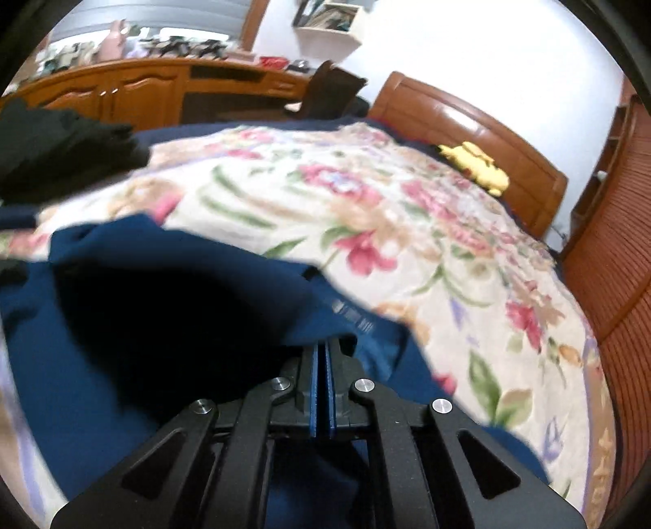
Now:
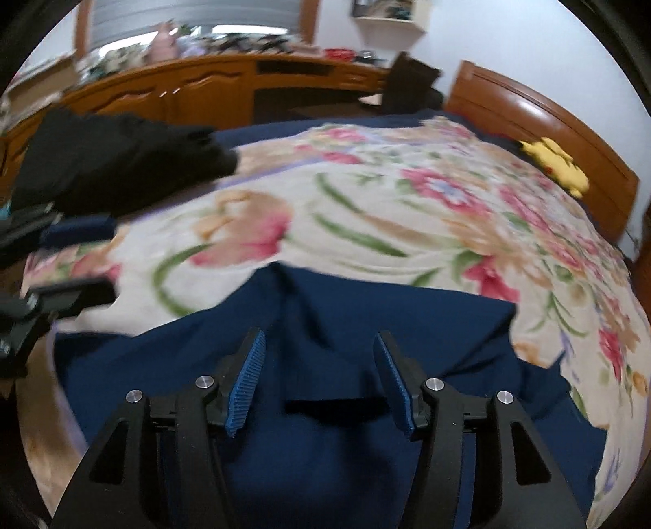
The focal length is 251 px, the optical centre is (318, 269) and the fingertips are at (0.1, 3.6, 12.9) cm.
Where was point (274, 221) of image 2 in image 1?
[168, 201]
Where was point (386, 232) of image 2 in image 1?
[263, 210]
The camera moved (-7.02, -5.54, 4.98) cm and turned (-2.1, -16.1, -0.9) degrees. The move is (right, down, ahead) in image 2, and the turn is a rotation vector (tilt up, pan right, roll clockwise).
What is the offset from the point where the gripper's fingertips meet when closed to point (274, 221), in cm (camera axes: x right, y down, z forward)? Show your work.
Match in image 1: (168, 201)
Lens distortion: too large to triangulate
Depth by eye ≈ 30.6 cm
Right of the camera ≈ -5.4 cm
Down from the camera ≈ -6.1 cm
Offset = (right, down, depth) - fingertips = (-5.4, -6.1, 30.6) - (0.1, 3.6, 12.9) = (-5.5, -9.7, 17.7) cm
Between the fingers? no
